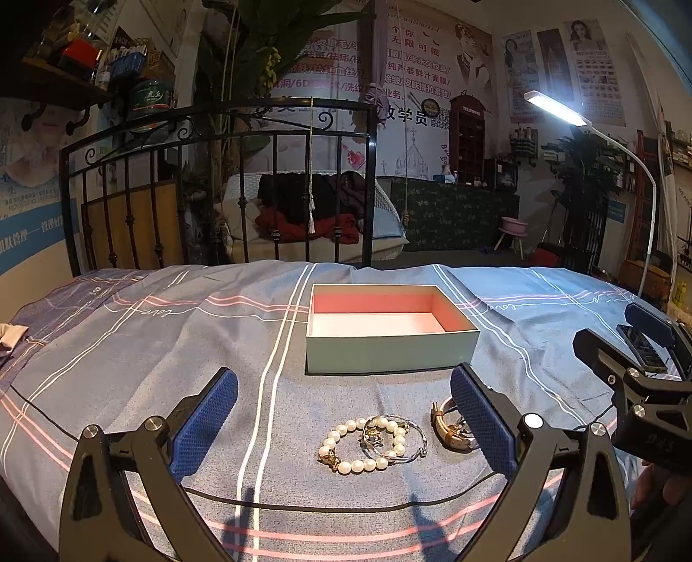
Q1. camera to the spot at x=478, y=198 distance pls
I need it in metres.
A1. 2.58 metres

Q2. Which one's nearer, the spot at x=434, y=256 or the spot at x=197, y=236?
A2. the spot at x=197, y=236

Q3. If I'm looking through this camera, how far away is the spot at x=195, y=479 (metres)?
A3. 0.13 metres

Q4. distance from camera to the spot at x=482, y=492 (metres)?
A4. 0.13 metres

